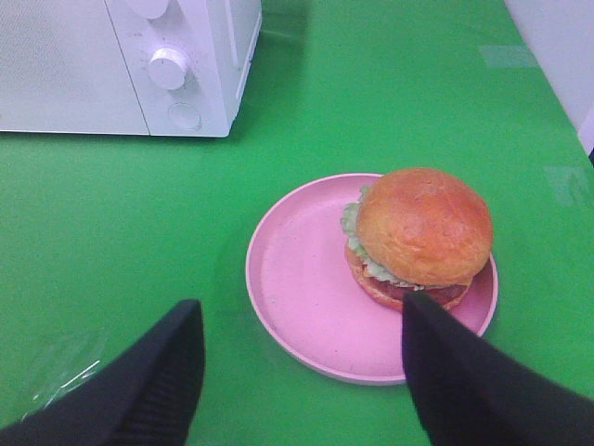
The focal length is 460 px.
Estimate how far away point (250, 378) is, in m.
0.36
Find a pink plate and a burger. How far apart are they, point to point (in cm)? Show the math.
Pink plate: pixel (297, 280), depth ≈ 41.5 cm
Burger: pixel (421, 232), depth ≈ 32.4 cm
Offset in the image plane ≈ 9.9 cm
Depth offset = 41.5 − 32.4 = 9.1 cm
Distance = √(offset in the image plane² + depth offset²) = √(9.9² + 9.1²) = 13.4 cm
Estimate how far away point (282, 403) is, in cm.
34.6
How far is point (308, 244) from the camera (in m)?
0.44
